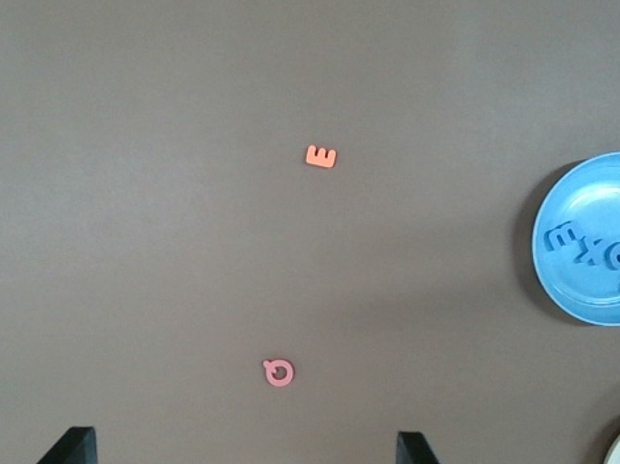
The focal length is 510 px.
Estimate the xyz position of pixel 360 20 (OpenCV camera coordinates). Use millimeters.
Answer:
(56, -239, 595)

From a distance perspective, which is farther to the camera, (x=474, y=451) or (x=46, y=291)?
(x=474, y=451)

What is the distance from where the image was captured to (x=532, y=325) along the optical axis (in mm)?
623

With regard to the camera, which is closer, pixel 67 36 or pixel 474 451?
pixel 67 36

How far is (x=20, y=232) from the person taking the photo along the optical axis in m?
0.580

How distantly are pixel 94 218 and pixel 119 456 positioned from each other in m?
0.294

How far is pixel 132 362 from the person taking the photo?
23.42 inches

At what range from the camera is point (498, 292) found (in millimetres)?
619

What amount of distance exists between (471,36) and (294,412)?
48.7cm

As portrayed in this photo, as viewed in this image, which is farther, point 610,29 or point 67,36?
point 610,29

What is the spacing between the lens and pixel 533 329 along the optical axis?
0.623 meters

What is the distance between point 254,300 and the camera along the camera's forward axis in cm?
60.1

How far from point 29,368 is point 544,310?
626 millimetres

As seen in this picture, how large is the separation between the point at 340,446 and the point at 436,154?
0.370 meters

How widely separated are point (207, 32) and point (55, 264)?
12.71 inches

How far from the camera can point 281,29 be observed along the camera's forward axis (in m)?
0.590

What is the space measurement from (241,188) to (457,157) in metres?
0.253

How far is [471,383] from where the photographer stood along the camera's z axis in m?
0.622

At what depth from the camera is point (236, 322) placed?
60.1cm

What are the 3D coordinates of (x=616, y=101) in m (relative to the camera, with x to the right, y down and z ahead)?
(0.353, -0.149, 0.617)

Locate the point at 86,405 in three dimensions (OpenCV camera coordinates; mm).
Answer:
(-273, 212, 593)
